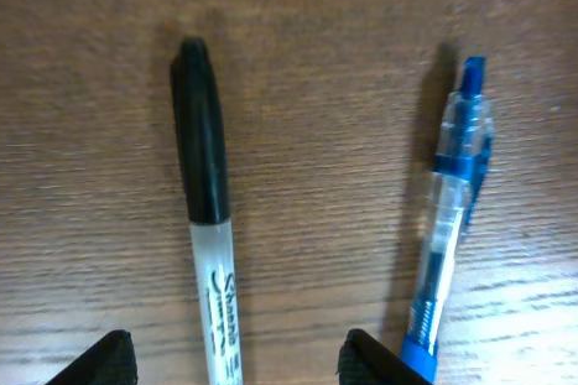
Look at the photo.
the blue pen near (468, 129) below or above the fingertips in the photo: Above
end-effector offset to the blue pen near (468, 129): Right 2.6 in; up 1.7 in; forward 1.7 in
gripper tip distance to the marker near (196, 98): 2.7 in
